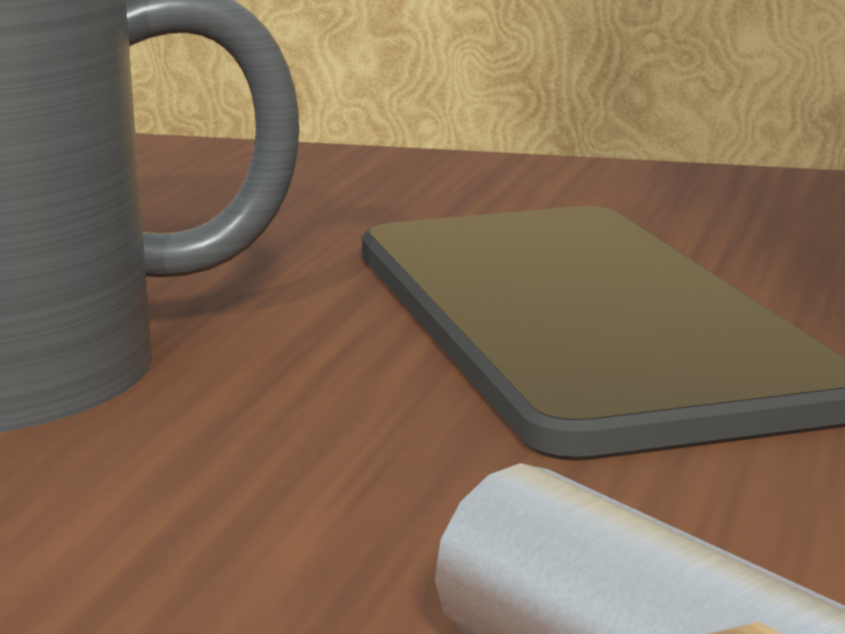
How far away does the phone near 604,333 sit from the point where this was shot, in meters?
=> Around 0.350 metres.
As seen in the photo, which lies farther from the camera: the point at 511,400 or the point at 419,234?
=> The point at 419,234.
How much more distant than the point at 627,503 is the point at 118,382, in meters?
=> Around 0.054 metres.
Guess how far the point at 30,85 is from the lens. (Unit: meters)
=> Around 0.310 metres.
What's the distance from my viewpoint to the point at 544,486, in meters?
=> Around 0.233 metres.
Depth to the point at 295,31, please. (Unit: meters)
=> Around 0.828 metres.
